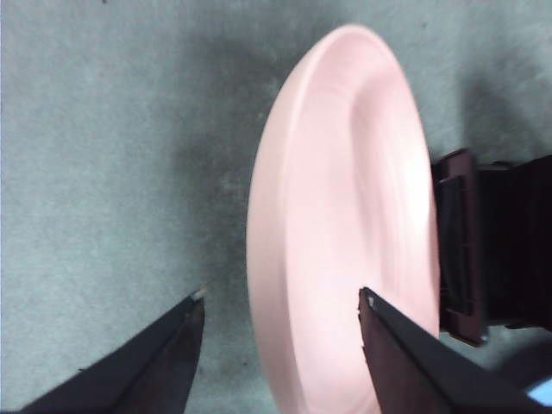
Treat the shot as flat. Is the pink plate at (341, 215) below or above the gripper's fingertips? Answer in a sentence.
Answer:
In the shot, the pink plate at (341, 215) is above the gripper's fingertips.
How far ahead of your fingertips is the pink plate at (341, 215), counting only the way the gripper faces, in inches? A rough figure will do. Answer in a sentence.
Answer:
The remaining forward travel before the fingers are even with the pink plate at (341, 215) is 4 inches.
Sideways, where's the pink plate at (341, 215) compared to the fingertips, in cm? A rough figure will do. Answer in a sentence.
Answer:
Measured sideways from the fingers, the position of the pink plate at (341, 215) is 3 centimeters to the right.
